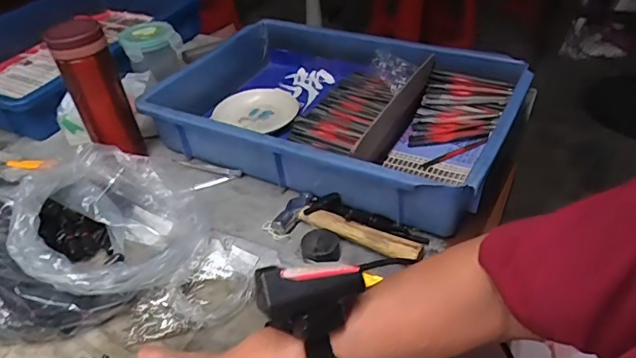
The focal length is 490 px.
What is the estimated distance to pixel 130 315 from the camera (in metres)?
0.458

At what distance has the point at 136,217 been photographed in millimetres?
576

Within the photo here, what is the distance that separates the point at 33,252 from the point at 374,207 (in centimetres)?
32.6

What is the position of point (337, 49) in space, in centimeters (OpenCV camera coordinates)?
(3.1, -20.3, 76.3)

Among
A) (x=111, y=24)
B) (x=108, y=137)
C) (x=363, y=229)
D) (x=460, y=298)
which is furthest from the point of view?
(x=111, y=24)

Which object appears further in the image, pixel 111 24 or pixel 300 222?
pixel 111 24

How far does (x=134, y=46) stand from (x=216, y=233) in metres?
0.336

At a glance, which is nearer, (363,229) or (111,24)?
(363,229)

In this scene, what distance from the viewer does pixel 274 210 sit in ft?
1.818

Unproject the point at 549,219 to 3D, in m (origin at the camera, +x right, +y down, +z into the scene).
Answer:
(0.146, 0.026, 0.309)

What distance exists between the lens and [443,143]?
62.5 centimetres

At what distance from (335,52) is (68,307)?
517mm

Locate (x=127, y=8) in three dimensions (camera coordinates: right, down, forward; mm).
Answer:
(-420, -378, 1080)

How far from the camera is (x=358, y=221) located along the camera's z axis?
0.514 metres

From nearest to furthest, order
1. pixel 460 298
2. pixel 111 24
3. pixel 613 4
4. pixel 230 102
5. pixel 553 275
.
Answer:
pixel 553 275 < pixel 460 298 < pixel 230 102 < pixel 111 24 < pixel 613 4

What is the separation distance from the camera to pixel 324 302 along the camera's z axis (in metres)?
0.318

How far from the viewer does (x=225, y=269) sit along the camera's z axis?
0.486m

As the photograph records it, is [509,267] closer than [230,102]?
Yes

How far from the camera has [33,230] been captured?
453 millimetres

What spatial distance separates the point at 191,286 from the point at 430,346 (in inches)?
9.66

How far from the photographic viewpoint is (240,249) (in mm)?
512

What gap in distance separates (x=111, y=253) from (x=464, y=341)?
1.205ft

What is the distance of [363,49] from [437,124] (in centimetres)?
17.3
